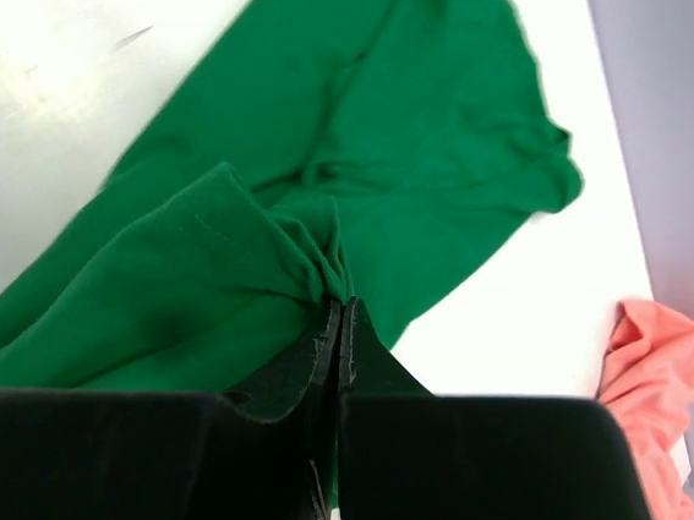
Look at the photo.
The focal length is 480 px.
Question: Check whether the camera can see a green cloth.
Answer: yes

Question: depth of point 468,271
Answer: 31.7 centimeters

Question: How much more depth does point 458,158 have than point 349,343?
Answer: 19.3 centimeters

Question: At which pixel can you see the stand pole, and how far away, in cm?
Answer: The camera can't see the stand pole from here.

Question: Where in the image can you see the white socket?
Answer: The camera can't see the white socket from here.

